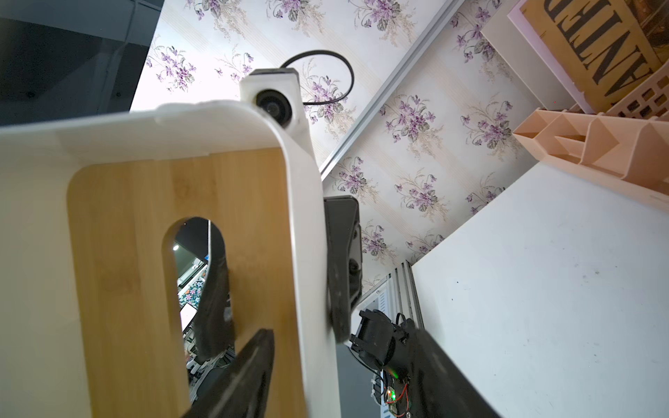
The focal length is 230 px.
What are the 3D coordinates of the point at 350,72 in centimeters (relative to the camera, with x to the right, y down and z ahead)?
(3.2, -29.6, 55.2)

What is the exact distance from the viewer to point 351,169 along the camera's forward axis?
0.668 metres

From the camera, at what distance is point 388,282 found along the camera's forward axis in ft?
2.480

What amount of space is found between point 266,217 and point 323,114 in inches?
21.47

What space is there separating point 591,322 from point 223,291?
17.83 inches

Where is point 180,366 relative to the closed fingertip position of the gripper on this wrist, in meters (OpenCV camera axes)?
(-0.080, 0.024, 0.023)

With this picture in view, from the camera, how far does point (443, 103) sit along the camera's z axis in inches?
22.69

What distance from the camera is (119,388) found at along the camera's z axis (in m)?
0.116

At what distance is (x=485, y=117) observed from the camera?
22.73 inches

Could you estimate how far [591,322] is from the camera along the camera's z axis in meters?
0.310

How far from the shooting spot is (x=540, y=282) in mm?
392

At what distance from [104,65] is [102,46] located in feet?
0.468

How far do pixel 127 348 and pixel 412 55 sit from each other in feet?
2.015

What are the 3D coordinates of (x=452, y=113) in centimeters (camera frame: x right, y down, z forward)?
(28.8, -21.8, 58.3)

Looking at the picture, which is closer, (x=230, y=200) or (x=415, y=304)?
(x=230, y=200)

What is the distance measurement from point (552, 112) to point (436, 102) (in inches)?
8.89

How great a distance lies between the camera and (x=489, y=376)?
14.47 inches

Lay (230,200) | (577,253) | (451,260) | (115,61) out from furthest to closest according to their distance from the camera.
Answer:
1. (115,61)
2. (451,260)
3. (577,253)
4. (230,200)

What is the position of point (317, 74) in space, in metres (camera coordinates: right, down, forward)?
(-0.047, -0.304, 0.575)

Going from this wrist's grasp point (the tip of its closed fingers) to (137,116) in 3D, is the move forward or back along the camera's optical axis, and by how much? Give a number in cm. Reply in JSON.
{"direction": "back", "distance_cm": 2.2}

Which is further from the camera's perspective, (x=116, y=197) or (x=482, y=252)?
(x=482, y=252)

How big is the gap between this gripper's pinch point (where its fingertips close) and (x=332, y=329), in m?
0.018

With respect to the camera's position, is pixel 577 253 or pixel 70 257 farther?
pixel 577 253

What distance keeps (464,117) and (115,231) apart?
670mm

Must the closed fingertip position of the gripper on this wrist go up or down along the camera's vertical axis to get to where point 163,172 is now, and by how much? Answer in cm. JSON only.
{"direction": "up", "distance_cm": 6.6}

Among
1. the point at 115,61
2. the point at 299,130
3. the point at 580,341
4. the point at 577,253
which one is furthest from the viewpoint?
the point at 115,61

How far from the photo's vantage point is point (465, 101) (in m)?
0.570
